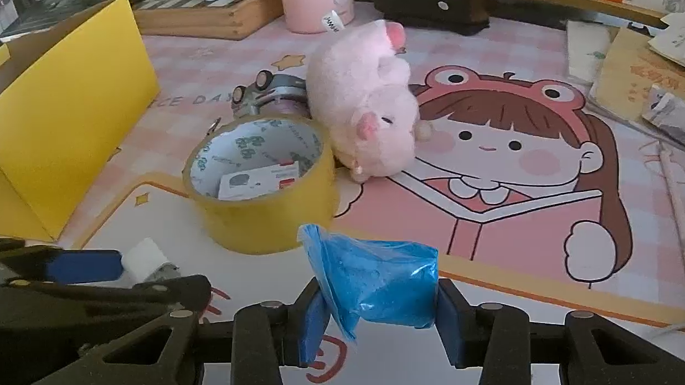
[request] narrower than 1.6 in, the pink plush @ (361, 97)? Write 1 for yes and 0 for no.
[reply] 0
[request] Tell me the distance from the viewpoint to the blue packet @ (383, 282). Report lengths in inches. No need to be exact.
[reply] 5 in.
